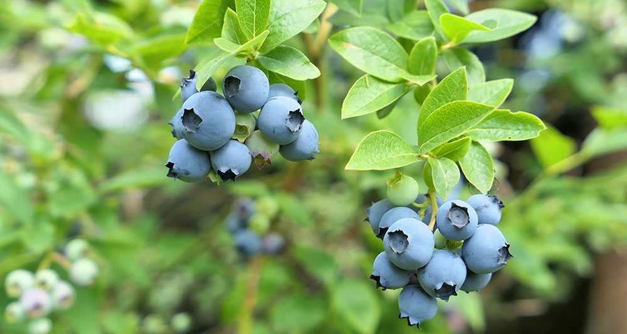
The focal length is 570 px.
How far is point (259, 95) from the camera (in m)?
0.14
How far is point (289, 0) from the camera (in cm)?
14.9
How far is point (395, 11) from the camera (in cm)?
18.8
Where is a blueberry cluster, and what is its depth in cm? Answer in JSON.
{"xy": [237, 127], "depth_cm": 14.8}
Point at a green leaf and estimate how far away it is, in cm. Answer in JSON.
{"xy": [507, 127], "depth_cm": 15.5}
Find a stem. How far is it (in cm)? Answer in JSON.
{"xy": [433, 207], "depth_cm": 15.3}
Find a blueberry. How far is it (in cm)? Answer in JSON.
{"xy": [207, 120], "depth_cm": 13.6}
